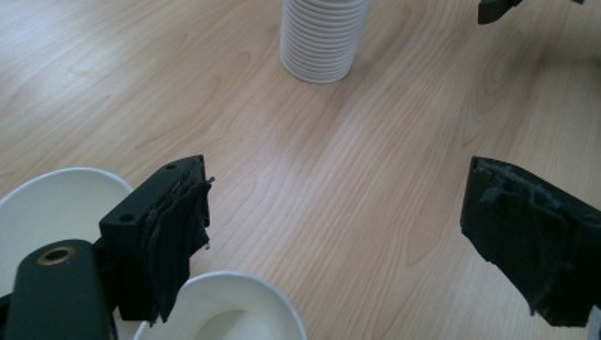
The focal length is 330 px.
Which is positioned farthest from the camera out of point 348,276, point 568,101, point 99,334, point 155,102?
point 568,101

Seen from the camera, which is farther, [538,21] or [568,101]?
[538,21]

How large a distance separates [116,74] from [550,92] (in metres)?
0.430

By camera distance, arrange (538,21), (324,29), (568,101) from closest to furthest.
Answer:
(324,29) < (568,101) < (538,21)

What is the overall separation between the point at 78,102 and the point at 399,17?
0.338 meters

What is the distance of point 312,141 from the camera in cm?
27.8

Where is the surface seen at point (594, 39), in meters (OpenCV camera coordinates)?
(0.352, -0.156, 0.384)

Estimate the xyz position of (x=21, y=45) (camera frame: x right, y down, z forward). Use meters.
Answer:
(-0.257, -0.115, 0.300)

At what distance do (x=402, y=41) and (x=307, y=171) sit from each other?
0.640ft

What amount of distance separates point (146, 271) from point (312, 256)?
17.4cm

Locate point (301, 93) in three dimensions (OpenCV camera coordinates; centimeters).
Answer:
(0.2, -7.1, 30.3)

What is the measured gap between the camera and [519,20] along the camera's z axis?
0.389 meters

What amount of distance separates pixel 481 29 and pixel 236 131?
312mm

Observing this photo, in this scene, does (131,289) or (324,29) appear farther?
(324,29)

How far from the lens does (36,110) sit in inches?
10.58

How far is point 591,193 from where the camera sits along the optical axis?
0.917ft

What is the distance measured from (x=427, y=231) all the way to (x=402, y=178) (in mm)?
46

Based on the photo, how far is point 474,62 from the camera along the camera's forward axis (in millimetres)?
345

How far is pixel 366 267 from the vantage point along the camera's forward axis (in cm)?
23.1

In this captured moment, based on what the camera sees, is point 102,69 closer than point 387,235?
No

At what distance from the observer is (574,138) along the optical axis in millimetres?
308

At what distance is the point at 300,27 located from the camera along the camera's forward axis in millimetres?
265

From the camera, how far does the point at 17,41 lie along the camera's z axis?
302 millimetres
